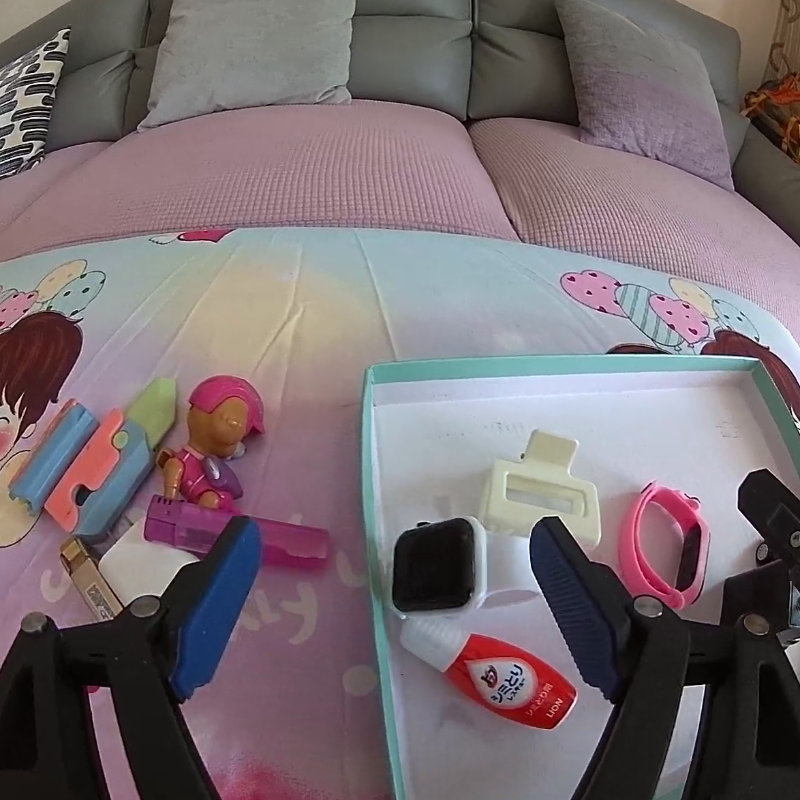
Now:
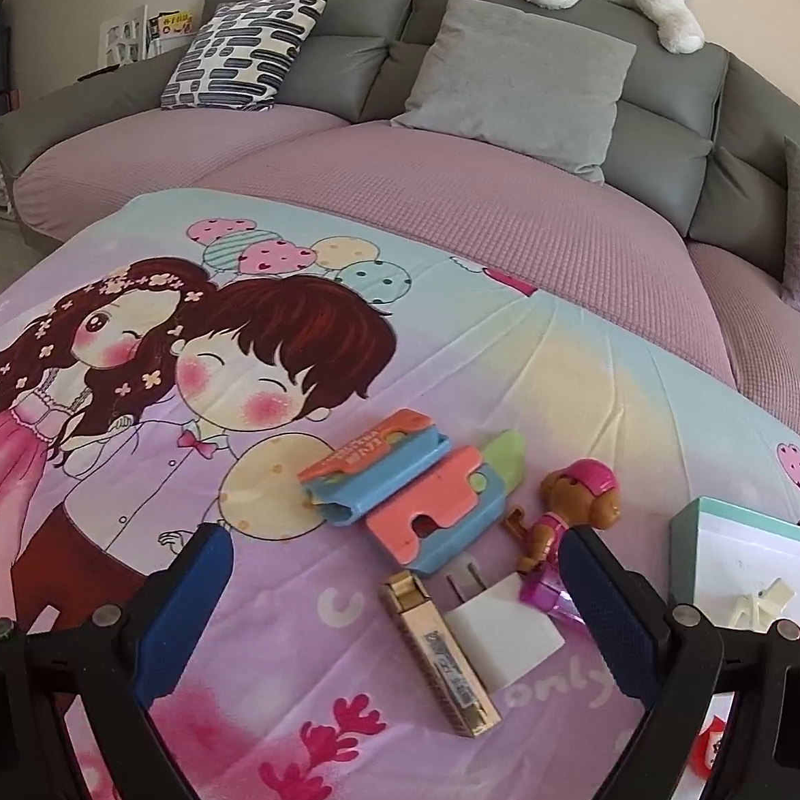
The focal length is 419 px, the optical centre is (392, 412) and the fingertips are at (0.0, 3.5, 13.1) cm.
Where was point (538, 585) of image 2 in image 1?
[151, 520]
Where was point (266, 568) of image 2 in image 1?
[9, 568]
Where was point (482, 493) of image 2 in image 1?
[123, 449]
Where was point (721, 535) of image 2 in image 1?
[439, 401]
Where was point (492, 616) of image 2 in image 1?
[126, 559]
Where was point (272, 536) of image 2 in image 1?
[11, 542]
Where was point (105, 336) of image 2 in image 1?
out of view
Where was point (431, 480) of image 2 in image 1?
[83, 452]
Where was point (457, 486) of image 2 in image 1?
[102, 450]
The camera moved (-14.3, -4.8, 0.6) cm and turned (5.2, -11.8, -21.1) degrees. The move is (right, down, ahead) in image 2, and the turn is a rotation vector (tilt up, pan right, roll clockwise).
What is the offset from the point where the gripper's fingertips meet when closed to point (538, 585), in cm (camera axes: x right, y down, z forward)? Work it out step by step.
Match in image 1: (151, 520)
Lens distortion: too large to triangulate
Estimated depth ~ 15.8 cm
Right of the camera ~ 6.1 cm
Down from the camera ~ 7.2 cm
Offset = (right, down, depth) - fingertips = (6.1, 7.2, 15.8) - (0.0, 3.5, 13.1) = (6.1, 3.7, 2.7) cm
Between the fingers? no
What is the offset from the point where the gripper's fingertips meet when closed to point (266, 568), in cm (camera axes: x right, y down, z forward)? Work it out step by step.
Match in image 1: (9, 568)
Lens distortion: too large to triangulate
Estimated depth ~ 18.1 cm
Right of the camera ~ -5.9 cm
Down from the camera ~ 7.3 cm
Offset = (right, down, depth) - fingertips = (-5.9, 7.3, 18.1) - (0.0, 3.5, 13.1) = (-5.9, 3.8, 5.0) cm
Between the fingers? no
